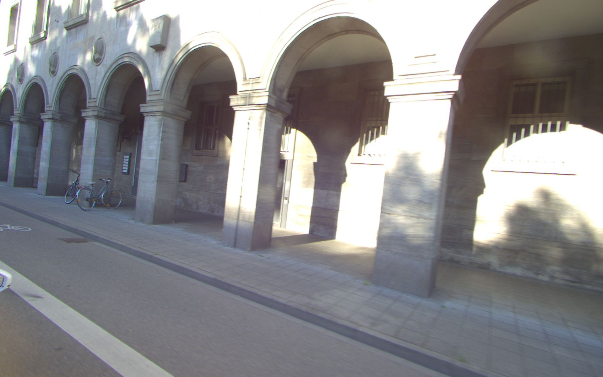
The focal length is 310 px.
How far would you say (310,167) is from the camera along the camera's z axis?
32.9 feet

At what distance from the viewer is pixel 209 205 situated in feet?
40.7

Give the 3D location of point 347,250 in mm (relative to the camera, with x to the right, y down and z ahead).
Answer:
(1141, 1320, 7943)

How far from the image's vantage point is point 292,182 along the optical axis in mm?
10335

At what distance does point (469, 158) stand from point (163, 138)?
8.09 m

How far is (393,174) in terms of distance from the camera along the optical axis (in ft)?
17.0

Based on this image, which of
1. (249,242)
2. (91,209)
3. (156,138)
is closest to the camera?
(249,242)

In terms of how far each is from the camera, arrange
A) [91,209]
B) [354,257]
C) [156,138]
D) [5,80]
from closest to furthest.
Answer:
[354,257] → [156,138] → [91,209] → [5,80]

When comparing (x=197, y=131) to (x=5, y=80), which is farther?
(x=5, y=80)

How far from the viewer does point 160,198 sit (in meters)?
8.74

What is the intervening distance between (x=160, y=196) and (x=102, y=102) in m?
4.53

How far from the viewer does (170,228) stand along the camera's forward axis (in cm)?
840

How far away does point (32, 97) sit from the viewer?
14.3m

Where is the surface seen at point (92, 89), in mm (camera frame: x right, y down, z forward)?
(-7358, -3616, 10837)

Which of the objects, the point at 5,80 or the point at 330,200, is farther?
the point at 5,80

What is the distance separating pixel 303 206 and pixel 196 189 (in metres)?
5.32

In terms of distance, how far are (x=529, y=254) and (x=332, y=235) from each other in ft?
16.0

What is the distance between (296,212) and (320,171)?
154 cm

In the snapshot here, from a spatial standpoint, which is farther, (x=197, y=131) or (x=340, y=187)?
(x=197, y=131)

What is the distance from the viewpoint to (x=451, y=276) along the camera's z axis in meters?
6.40

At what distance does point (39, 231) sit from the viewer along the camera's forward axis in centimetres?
697

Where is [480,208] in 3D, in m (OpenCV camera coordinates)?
(4.28, 0.27, 7.47)

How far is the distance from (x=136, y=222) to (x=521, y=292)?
9327 mm
